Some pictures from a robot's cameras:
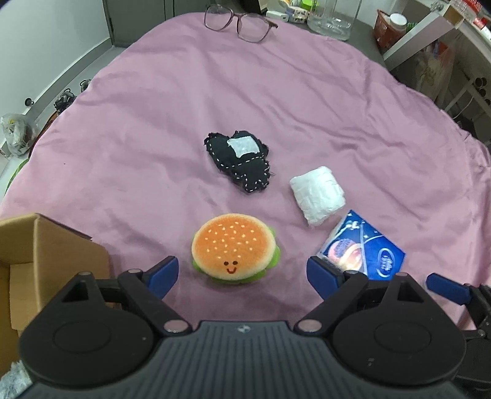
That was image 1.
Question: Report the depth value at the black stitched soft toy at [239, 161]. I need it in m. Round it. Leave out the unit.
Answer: 0.20

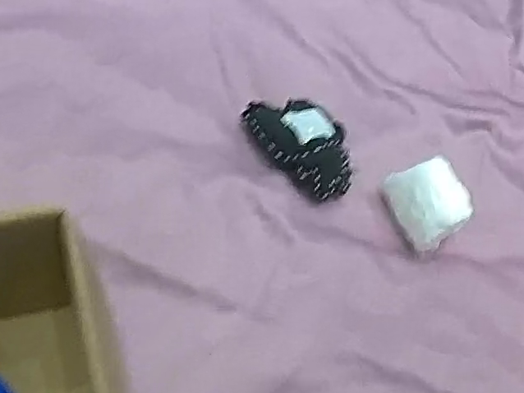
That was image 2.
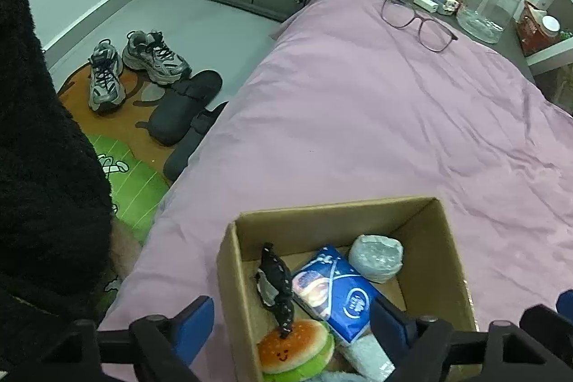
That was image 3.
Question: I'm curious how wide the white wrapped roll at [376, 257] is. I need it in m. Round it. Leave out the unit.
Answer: 0.05

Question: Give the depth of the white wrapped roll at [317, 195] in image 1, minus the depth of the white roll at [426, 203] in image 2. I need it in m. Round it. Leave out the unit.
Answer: -0.14

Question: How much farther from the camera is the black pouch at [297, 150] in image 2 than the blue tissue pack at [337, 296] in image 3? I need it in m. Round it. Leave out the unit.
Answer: 0.07

